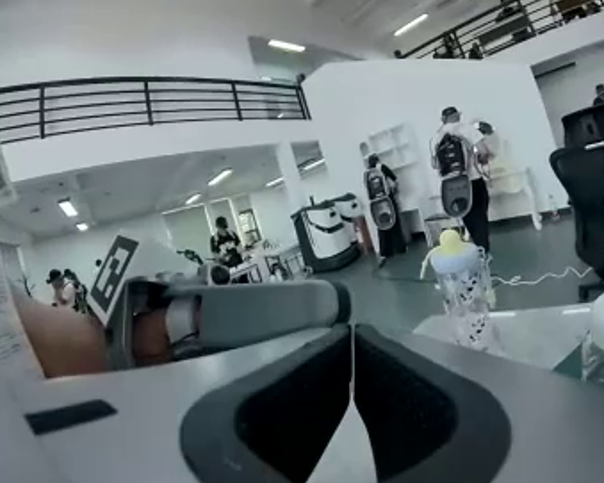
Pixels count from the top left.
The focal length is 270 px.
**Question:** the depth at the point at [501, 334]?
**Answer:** 44 cm, roughly.

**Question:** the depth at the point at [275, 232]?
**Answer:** 652 cm, roughly.

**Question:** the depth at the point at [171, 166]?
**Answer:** 407 cm, roughly.

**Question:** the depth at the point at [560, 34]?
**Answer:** 218 cm, roughly.

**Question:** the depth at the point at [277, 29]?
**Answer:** 466 cm, roughly.

